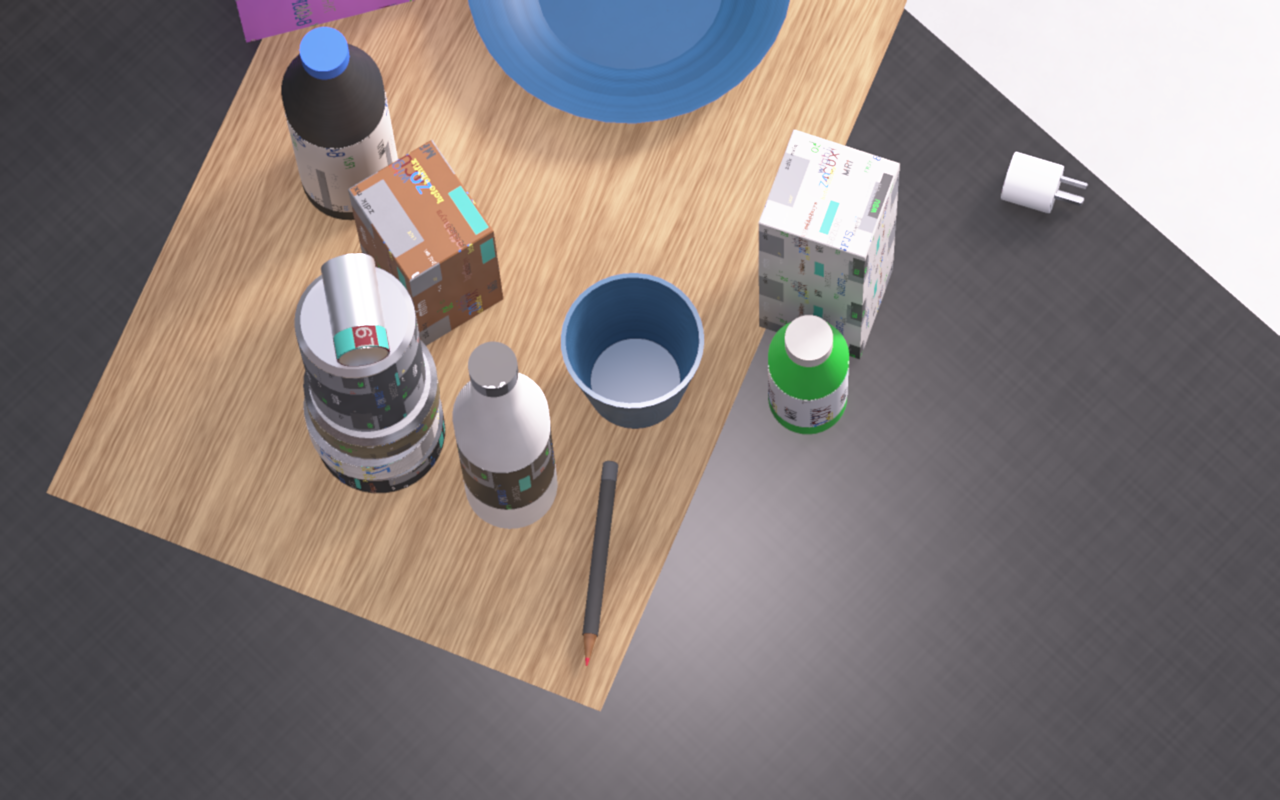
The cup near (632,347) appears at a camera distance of three hundred twenty-four centimetres.
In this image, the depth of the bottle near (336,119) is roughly three hundred thirteen centimetres.
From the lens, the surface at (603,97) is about three hundred twenty-nine centimetres away.
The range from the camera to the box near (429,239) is three hundred fourteen centimetres.
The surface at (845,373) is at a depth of three hundred fifteen centimetres.
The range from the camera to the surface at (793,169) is three hundred eight centimetres.
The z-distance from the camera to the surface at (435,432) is three hundred eighteen centimetres.
